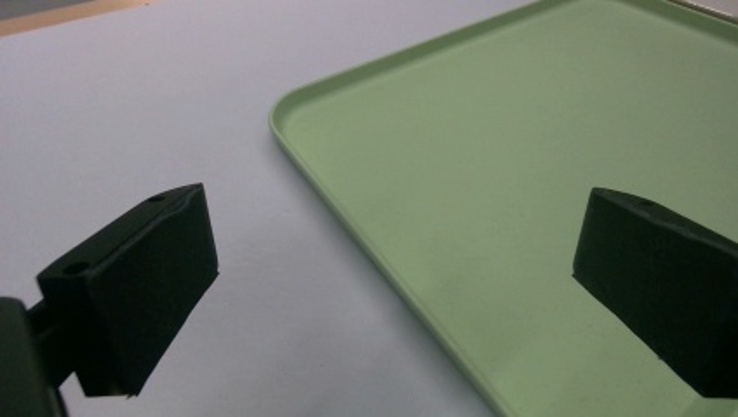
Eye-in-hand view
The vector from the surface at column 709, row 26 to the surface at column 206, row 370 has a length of 461 mm.
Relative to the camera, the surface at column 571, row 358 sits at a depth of 158 mm.
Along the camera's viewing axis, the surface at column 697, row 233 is 68 mm out.
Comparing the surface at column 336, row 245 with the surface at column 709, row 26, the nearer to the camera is the surface at column 336, row 245.
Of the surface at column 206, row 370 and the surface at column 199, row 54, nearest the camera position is the surface at column 206, row 370.
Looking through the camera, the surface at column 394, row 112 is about 261 mm away.
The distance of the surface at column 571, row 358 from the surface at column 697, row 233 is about 111 mm.
